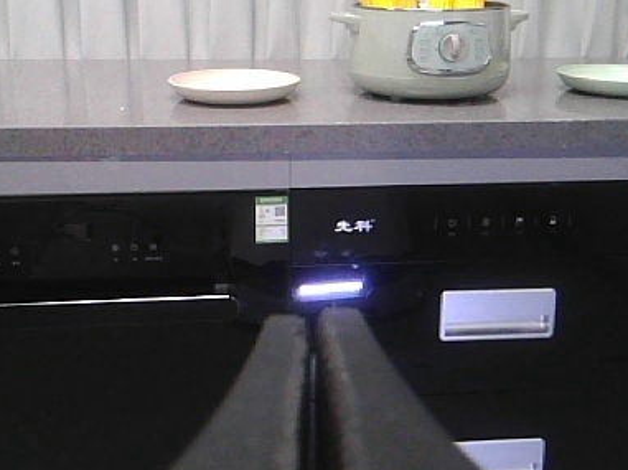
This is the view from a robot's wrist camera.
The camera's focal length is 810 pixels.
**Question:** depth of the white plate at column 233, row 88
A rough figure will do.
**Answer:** 116 cm.

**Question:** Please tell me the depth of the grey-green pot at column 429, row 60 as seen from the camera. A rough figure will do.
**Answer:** 115 cm.

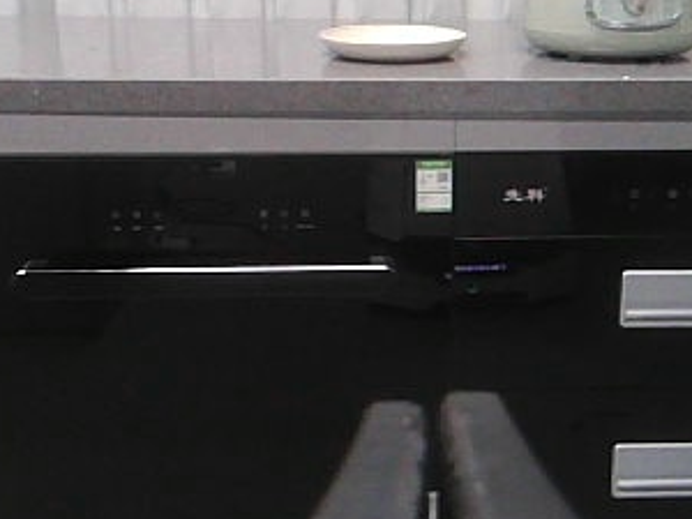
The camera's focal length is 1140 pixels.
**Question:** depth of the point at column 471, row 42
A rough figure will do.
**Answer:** 161 cm.

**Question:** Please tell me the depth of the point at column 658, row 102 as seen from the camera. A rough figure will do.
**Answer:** 131 cm.

